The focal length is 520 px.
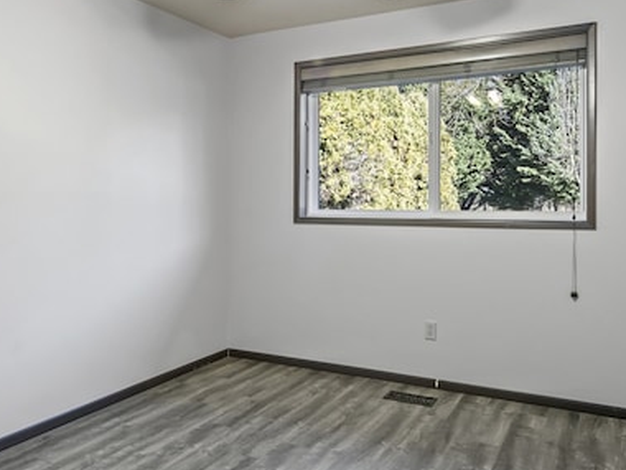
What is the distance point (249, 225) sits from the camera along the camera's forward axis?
4.06 metres

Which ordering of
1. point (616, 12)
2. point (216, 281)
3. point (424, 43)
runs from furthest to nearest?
point (216, 281)
point (424, 43)
point (616, 12)

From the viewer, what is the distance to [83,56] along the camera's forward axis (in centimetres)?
300

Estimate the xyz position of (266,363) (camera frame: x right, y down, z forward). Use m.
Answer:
(-0.35, 0.97, 3.96)

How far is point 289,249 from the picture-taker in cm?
389

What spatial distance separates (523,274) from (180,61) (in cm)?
263

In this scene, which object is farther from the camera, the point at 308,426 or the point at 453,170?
the point at 453,170

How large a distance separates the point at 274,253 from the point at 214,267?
0.47 m

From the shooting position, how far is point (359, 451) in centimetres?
250

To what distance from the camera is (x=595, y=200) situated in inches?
112

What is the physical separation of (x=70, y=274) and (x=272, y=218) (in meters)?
1.48

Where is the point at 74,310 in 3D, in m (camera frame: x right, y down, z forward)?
(-1.30, 0.42, 2.96)

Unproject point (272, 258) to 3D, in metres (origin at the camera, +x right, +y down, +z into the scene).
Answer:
(-0.30, 0.18, 3.96)

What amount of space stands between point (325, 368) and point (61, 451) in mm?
1747

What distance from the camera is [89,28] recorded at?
3.04 metres

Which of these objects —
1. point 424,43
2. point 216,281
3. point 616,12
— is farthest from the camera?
point 216,281

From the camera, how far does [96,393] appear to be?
308 cm

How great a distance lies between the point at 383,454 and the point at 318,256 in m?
1.61

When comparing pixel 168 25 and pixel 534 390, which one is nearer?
pixel 534 390

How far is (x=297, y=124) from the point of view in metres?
3.85

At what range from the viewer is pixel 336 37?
3.67 m

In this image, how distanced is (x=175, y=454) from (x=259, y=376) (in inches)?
46.3
